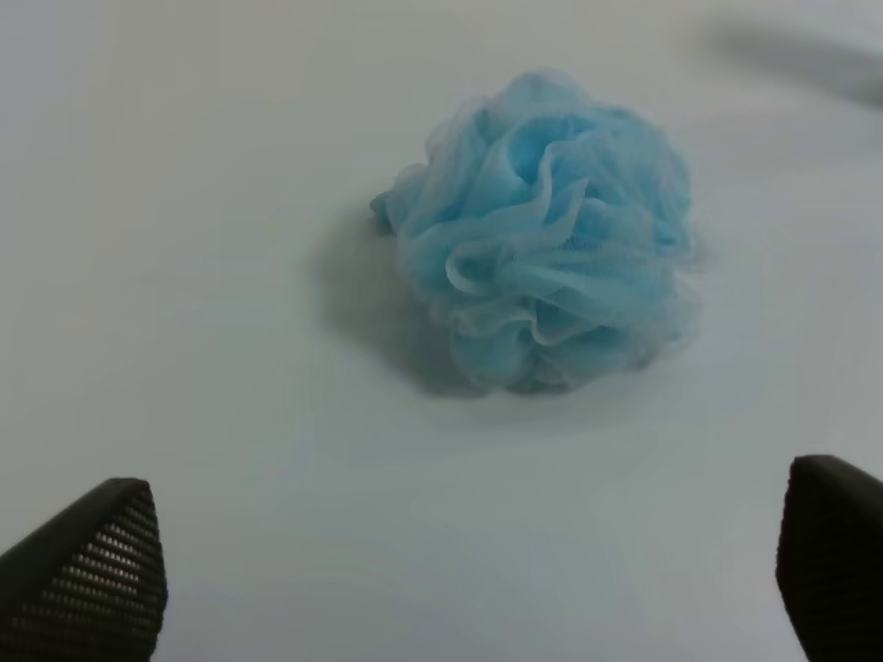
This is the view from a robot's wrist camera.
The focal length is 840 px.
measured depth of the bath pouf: 34 cm.
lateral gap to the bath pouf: Right: 4 cm.
